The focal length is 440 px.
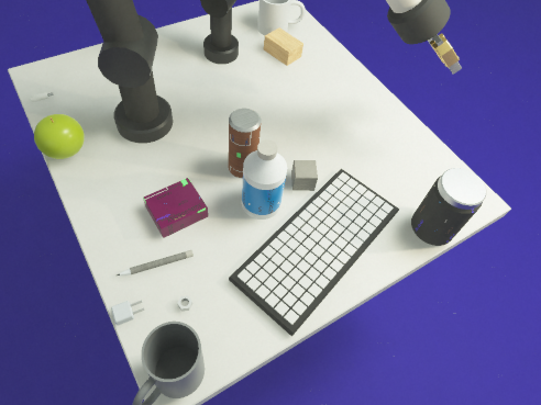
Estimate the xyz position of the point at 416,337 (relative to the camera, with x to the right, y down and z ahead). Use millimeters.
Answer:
(451, 418, 1373)

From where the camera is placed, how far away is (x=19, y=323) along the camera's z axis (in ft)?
4.27

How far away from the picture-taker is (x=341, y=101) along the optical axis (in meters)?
0.94

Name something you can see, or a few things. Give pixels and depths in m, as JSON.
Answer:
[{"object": "jar", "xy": [448, 206], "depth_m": 0.670}, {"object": "plug", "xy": [124, 312], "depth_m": 0.640}, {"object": "bottle", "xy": [263, 181], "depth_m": 0.672}, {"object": "keyboard", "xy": [313, 250], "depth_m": 0.718}]

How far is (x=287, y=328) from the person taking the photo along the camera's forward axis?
0.65 meters

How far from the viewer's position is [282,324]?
2.141 feet

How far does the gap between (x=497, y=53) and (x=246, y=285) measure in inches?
84.01

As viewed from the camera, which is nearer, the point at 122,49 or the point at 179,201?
the point at 122,49

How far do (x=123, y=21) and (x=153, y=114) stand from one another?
0.20 meters

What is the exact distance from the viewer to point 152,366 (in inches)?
23.15

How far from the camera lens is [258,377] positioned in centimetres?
127.4

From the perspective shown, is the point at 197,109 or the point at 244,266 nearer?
the point at 244,266

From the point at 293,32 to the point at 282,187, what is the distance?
0.53 m

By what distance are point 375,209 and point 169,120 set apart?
16.42 inches

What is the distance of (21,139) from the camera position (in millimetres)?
1665

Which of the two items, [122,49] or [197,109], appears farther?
[197,109]

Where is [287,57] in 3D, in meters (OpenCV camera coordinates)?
(0.038, -0.324, 0.968)

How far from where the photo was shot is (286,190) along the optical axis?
2.625ft
